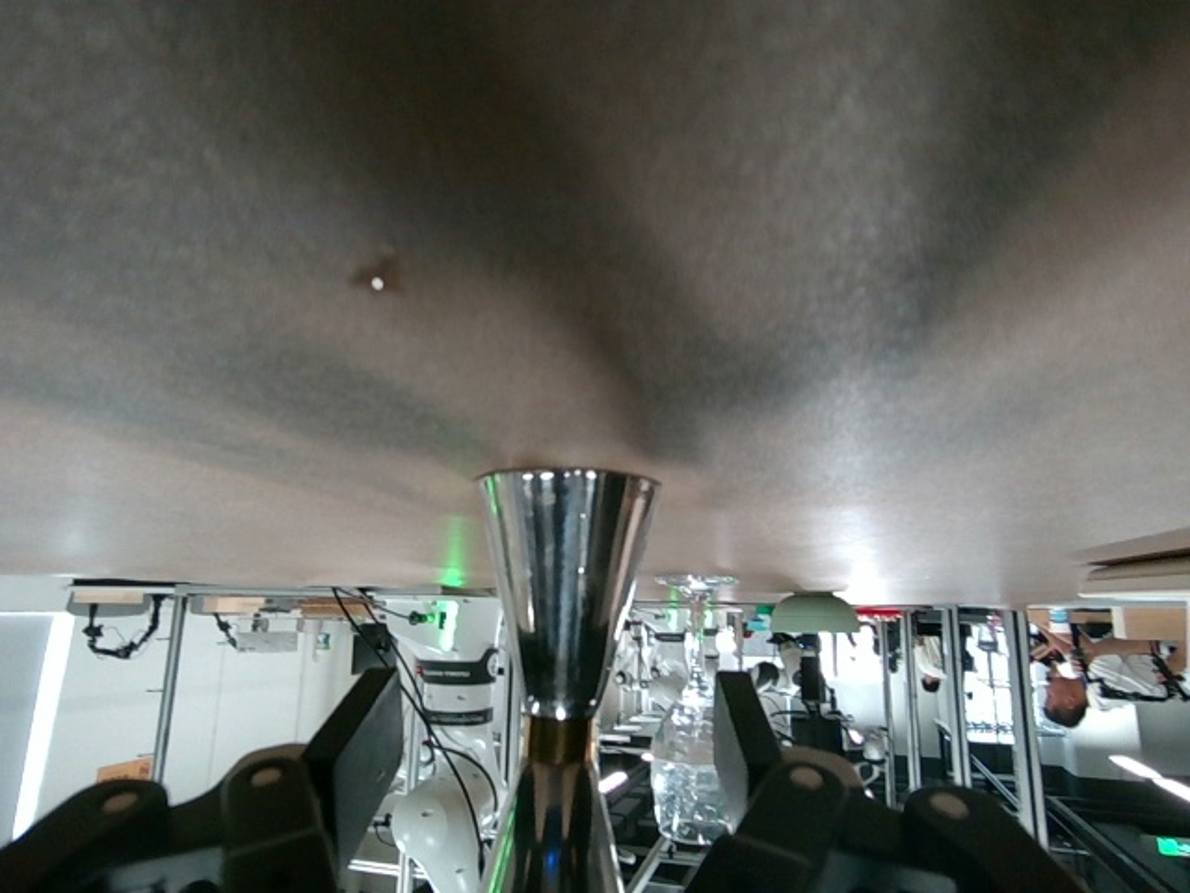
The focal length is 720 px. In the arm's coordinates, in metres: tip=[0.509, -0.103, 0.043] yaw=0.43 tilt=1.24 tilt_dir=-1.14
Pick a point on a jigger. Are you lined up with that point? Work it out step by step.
Jigger: at (568, 529)
Where the gripper would land if lowered vertically: (558, 502)
Gap right in the image ≈ 0.004 m
Gap up in the image ≈ 0.038 m, after correcting for the viewing angle (in raw pixels, the point is below the landing spot)
Image right, in the arm's axes = (cos(yaw), sin(yaw)) = (cos(0.43), sin(0.43)) = (0.909, 0.417)
Image up, in the arm's axes = (-sin(yaw), cos(yaw)) = (-0.417, 0.909)
Move = gap right × image right + gap up × image up = 0.004 × (0.909, 0.417) + 0.038 × (-0.417, 0.909) = (-0.012, 0.036) m
New position = tip + move = (0.509, -0.103) + (-0.012, 0.036) = (0.497, -0.067) m
Length of the move = √((-0.012)² + 0.036²) = 0.038 m
Lined up (within 0.02 m)? 0.038 ≥ 0.02, so no
